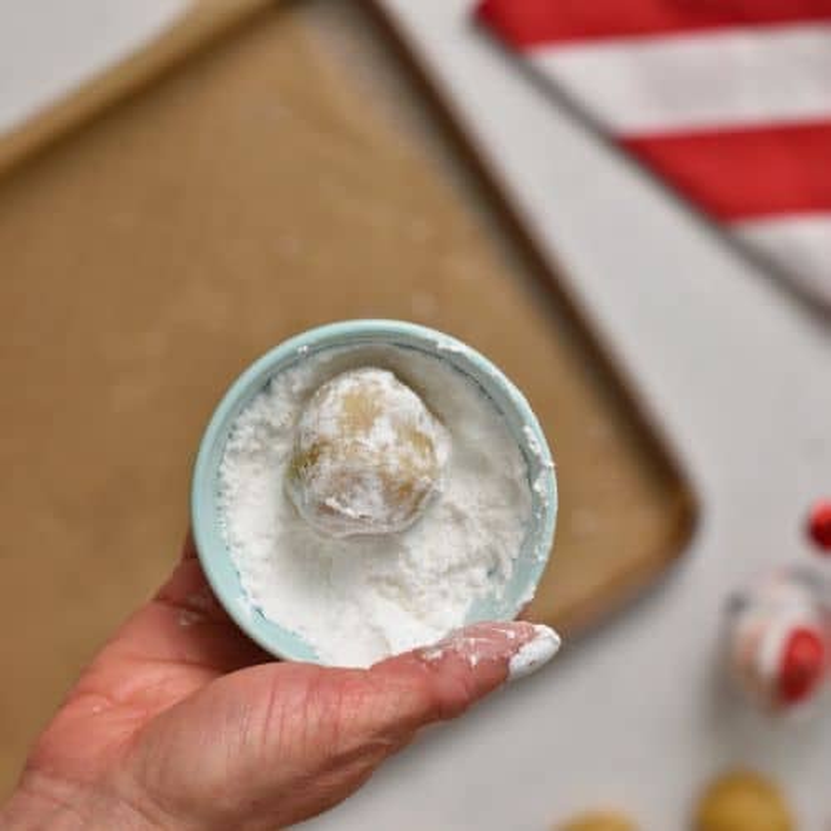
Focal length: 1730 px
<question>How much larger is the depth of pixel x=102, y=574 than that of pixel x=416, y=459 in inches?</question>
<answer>Pixel x=102, y=574 is farther from the camera than pixel x=416, y=459 by 6.3 inches.</answer>
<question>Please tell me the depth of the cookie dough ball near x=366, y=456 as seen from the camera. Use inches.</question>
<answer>The z-distance from the camera to the cookie dough ball near x=366, y=456 is 16.4 inches.</answer>
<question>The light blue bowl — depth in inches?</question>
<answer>The light blue bowl appears at a camera distance of 16.9 inches.</answer>
